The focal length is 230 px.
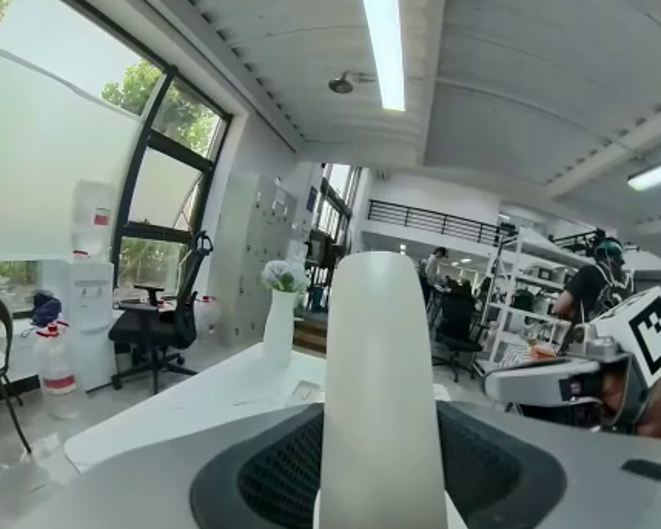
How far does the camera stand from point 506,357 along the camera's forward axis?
1751mm

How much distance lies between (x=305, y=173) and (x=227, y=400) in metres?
4.119

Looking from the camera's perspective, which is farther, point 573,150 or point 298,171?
point 298,171

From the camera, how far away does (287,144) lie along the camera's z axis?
3.394 m

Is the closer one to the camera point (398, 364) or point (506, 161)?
point (398, 364)

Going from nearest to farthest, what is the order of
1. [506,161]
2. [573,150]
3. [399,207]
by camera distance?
[573,150]
[506,161]
[399,207]

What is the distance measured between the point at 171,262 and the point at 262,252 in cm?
105.3

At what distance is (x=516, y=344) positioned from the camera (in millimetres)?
1769

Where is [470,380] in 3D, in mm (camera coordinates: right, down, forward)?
(1687, 1412, 2277)

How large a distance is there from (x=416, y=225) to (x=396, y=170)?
160.6cm

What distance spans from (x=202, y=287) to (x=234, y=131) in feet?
5.857

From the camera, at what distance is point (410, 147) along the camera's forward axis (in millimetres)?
3047

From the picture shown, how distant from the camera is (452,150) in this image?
8.691 feet

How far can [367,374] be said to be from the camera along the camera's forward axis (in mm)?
90

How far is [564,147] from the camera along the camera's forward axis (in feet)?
5.313

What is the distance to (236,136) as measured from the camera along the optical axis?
2.548 metres

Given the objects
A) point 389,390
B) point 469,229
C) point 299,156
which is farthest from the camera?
point 469,229

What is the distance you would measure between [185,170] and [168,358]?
1892mm

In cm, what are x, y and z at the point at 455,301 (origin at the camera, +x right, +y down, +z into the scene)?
(160.7, 45.9, 269.1)

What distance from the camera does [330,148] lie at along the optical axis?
3498mm

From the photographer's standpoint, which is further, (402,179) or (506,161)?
(402,179)

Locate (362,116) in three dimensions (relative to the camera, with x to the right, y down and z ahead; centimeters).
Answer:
(32.6, -180.6, 262.1)

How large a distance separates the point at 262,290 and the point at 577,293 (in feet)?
9.672
